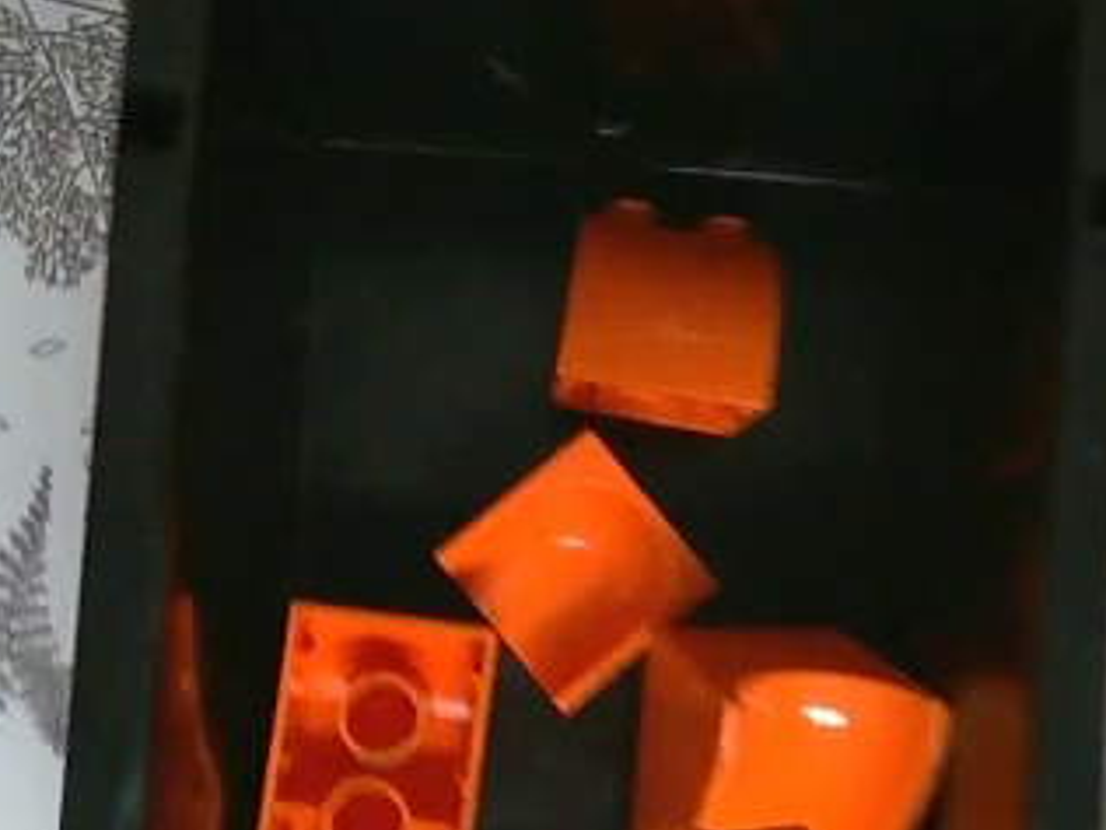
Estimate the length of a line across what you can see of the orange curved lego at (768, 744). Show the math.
Physical size ≈ 4.5 cm
Opposite edges: (648, 690), (922, 814)
Apparent size = √((922 - 648)² + (814 - 690)²) = 301 px
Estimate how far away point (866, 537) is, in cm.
23.1
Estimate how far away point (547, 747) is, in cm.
22.9
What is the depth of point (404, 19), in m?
0.181
